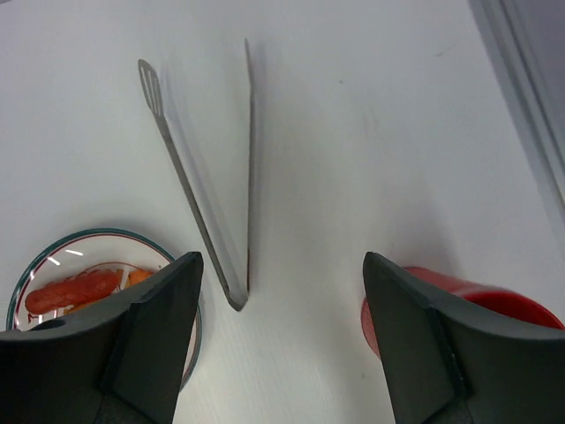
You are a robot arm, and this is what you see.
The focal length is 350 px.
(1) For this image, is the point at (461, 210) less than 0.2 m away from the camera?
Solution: Nope
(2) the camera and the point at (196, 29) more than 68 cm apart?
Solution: Nope
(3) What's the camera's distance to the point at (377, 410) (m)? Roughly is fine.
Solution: The distance between the lens and the point at (377, 410) is 0.35 m.
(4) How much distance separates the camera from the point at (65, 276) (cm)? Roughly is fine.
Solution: The point at (65, 276) appears at a camera distance of 35 cm.
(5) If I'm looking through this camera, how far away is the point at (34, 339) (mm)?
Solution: The range from the camera to the point at (34, 339) is 55 mm.
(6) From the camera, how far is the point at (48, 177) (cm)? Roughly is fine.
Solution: The estimated depth of the point at (48, 177) from the camera is 37 cm.
